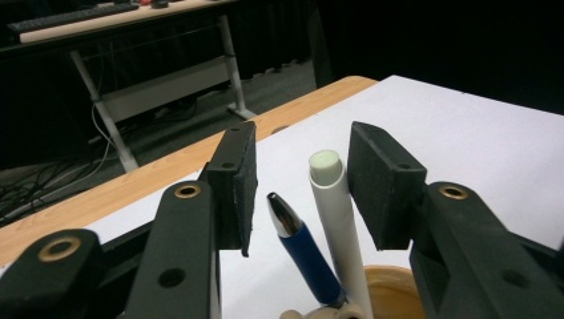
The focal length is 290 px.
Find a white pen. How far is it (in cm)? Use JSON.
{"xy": [327, 172], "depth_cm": 9.9}
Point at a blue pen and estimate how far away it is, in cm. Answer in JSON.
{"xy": [294, 235], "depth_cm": 9.2}
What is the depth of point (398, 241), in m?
0.081
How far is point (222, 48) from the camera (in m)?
2.059
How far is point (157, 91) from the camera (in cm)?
156.4
